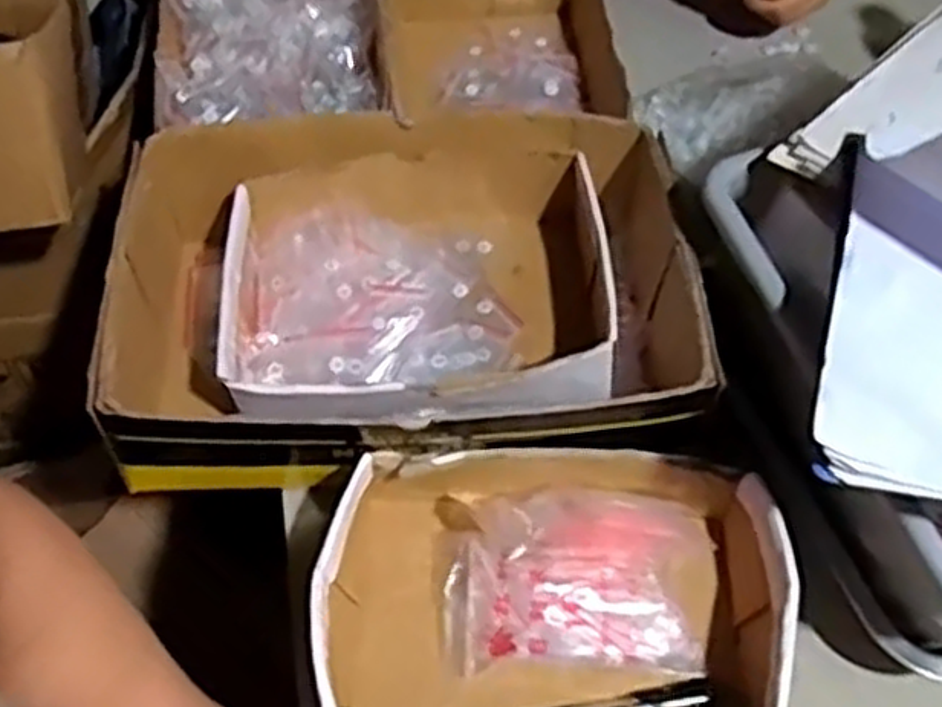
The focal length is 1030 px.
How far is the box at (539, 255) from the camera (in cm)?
66.3
